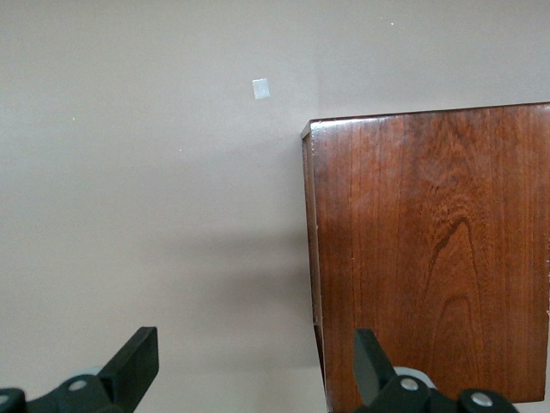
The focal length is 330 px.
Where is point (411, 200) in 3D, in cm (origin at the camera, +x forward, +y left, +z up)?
(35.2, -14.1, 1.1)

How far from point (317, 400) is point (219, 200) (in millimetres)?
415

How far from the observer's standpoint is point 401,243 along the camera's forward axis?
359mm

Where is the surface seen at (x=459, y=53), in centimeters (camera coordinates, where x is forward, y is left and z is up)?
(52.3, -28.8, 24.8)

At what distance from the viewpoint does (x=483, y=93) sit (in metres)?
0.532

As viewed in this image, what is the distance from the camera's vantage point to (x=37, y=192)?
56.4 centimetres

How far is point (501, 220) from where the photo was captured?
0.355m

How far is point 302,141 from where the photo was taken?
0.529 m

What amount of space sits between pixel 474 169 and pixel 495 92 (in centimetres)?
27.6

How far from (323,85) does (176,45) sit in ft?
0.795

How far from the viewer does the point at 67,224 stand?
572 millimetres

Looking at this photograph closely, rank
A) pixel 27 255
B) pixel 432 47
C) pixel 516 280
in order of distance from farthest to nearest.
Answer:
pixel 27 255, pixel 432 47, pixel 516 280

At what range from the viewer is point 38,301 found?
1.951ft

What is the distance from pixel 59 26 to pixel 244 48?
0.295 metres

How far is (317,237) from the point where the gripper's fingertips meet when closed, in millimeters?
205

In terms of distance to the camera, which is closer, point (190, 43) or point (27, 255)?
point (190, 43)

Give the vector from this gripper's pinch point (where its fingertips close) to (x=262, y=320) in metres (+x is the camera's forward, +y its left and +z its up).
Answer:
(0.432, 0.017, -0.135)

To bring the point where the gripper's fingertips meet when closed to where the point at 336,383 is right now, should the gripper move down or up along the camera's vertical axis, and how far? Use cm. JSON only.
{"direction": "down", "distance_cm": 13.9}

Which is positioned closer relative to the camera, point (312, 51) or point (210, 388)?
point (312, 51)

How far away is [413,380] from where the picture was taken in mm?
110

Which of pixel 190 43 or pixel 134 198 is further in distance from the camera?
pixel 134 198

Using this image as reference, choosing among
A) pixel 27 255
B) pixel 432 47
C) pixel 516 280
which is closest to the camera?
pixel 516 280

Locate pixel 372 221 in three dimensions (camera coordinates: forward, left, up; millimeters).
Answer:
(356, -101, -12)

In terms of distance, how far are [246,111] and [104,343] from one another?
48.9 centimetres

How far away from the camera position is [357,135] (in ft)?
1.121

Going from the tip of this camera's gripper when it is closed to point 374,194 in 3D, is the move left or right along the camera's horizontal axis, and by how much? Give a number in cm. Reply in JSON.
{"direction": "right", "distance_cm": 11.2}

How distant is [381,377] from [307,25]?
53.4 cm
